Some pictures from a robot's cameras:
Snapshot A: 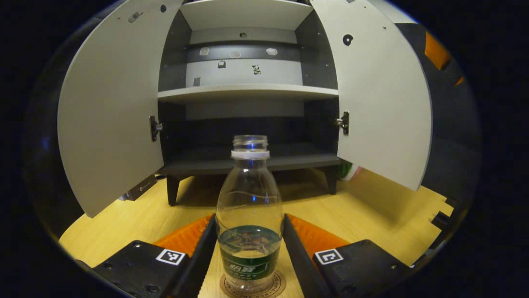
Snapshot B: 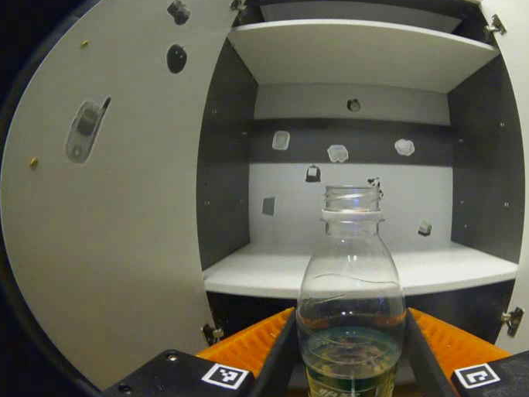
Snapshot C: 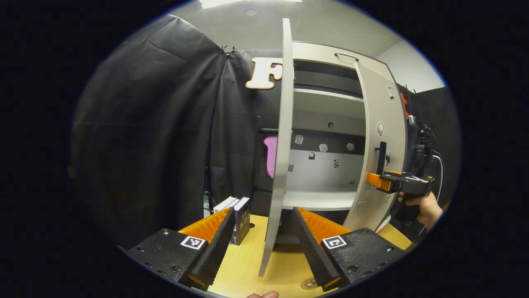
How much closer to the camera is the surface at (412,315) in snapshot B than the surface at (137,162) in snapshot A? 4.0 inches
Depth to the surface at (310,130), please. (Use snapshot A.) 22.5 inches
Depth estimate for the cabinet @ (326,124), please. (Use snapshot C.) 25.0 inches
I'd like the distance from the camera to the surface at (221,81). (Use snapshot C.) 27.3 inches
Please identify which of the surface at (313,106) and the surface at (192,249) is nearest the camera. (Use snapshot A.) The surface at (192,249)
